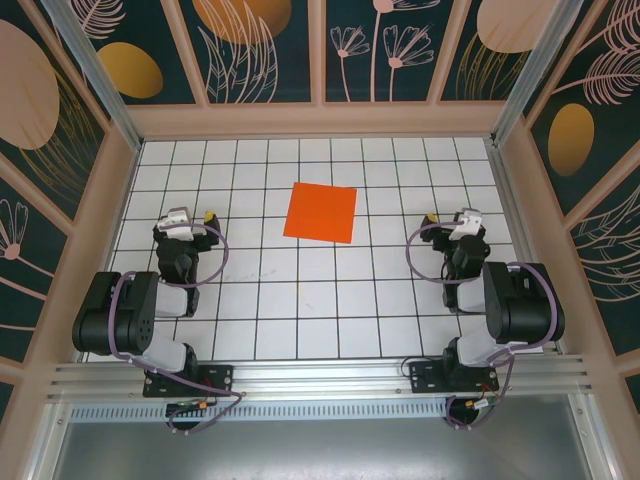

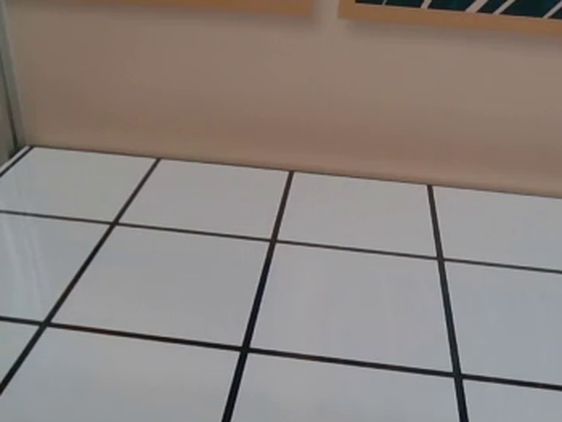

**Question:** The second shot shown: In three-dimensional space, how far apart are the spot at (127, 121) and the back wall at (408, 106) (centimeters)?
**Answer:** roughly 21.9 centimetres

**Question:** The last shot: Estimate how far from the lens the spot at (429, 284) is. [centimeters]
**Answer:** About 35.3 centimetres.

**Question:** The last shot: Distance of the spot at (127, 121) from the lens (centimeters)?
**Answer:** Maybe 51.3 centimetres.

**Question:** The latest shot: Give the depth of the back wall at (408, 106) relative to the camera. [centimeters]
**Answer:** 48.1 centimetres, roughly.

